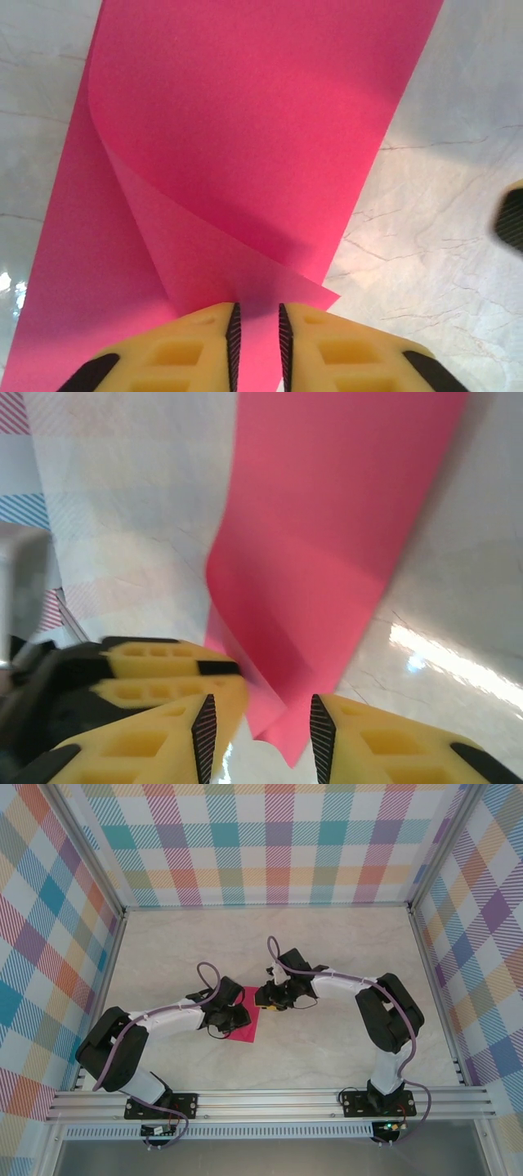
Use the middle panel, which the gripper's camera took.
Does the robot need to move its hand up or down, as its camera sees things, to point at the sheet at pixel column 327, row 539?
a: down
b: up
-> b: up
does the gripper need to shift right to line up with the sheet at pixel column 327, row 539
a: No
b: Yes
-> b: Yes
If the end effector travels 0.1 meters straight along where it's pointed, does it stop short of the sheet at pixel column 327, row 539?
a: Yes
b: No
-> b: No
